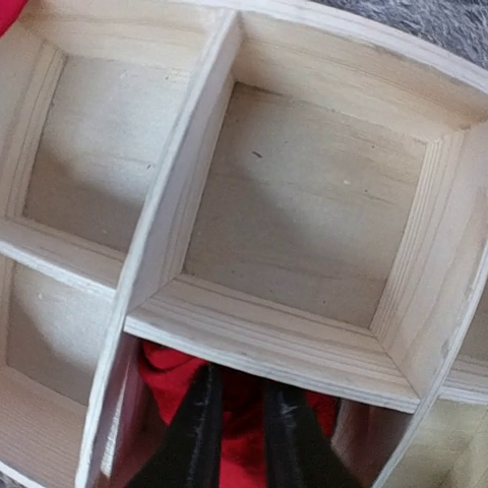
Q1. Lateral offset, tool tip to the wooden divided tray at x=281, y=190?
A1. Right by 1.2 centimetres

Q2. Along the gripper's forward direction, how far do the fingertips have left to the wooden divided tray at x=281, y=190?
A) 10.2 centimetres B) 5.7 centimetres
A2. B)

